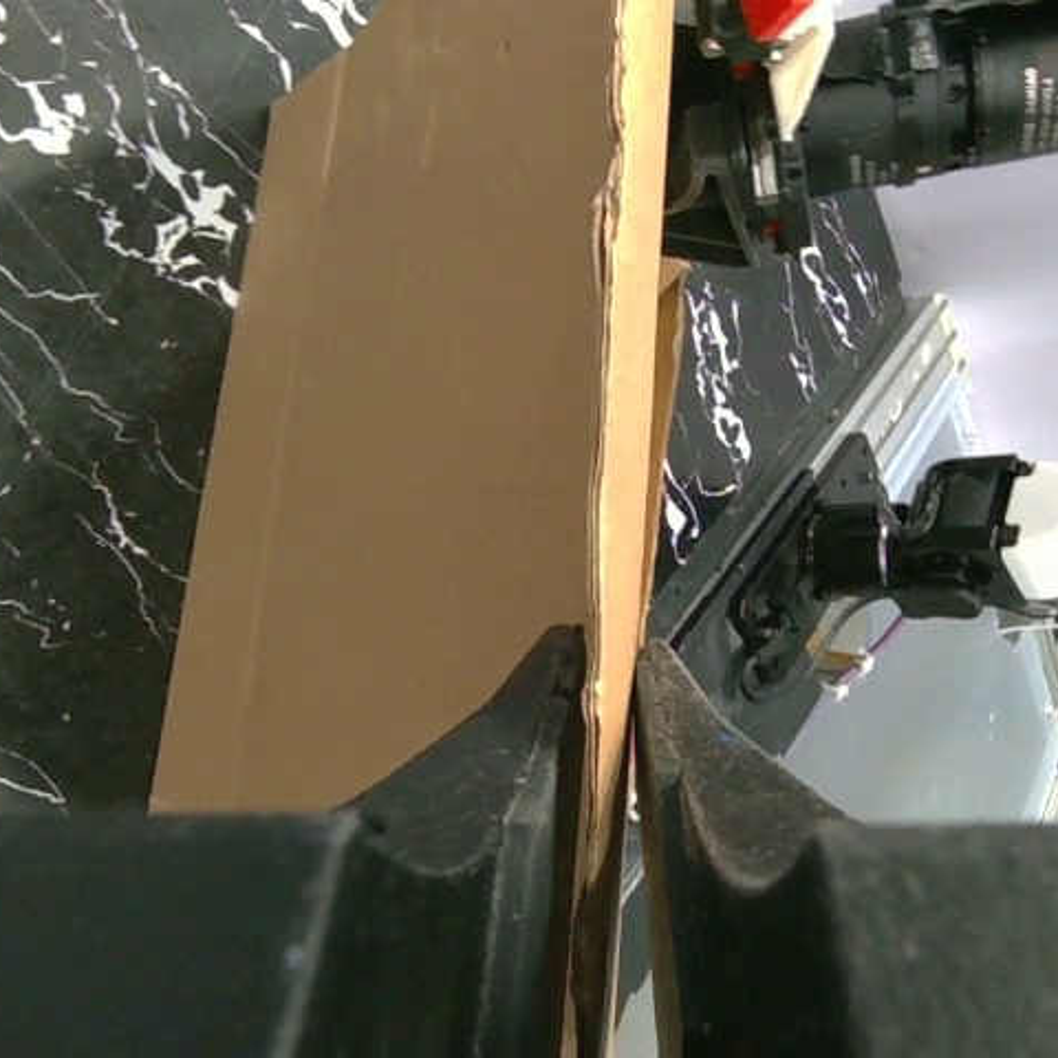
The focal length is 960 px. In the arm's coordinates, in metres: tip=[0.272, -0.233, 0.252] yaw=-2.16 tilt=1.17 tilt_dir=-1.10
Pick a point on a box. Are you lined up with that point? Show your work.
Box: pixel (433, 497)
Where the gripper would land, going straight down: (59, 616)
Gap right in the image ≈ 0.012 m
Gap up in the image ≈ 0.029 m
Image right, in the arm's axes = (cos(yaw), sin(yaw)) = (cos(-2.16), sin(-2.16)) = (-0.556, -0.831)
Image up, in the arm's axes = (-sin(yaw), cos(yaw)) = (0.831, -0.556)
Move = gap right × image right + gap up × image up = 0.012 × (-0.556, -0.831) + 0.029 × (0.831, -0.556) = (0.017, -0.026) m
Goal = tip + move = (0.272, -0.233) + (0.017, -0.026) = (0.289, -0.259) m
Distance to move = √(0.017² + (-0.026)²) = 0.031 m
Lined up (within 0.02 m)? 0.031 ≥ 0.02, so no
